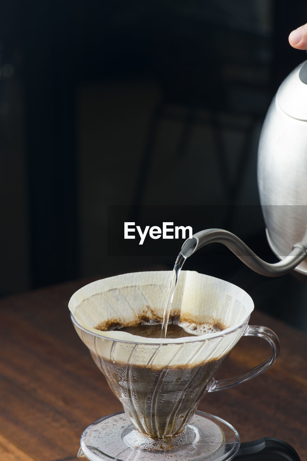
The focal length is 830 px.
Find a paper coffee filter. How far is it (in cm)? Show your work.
Position in the image: (152, 301)
Endpoints: (68, 304), (251, 299)
Size in pixels = √((251 − 68)² + (304 − 299)²) = 183 px
Real size ≈ 12.0 cm
Distance from the camera = focal length × real size / size in pixels = 830 × 12.0 / 183 = 54.4 cm
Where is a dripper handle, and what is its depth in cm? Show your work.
Position in the image: (259, 368)
Endpoints: (212, 392), (274, 332)
Size in pixels = √((274 − 212)² + (392 − 332)²) = 86 px
Real size ≈ 5.4 cm
Distance from the camera = focal length × real size / size in pixels = 830 × 5.4 / 86 = 52.1 cm
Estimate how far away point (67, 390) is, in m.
0.668
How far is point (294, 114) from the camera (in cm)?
53.9
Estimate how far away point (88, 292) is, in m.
0.529
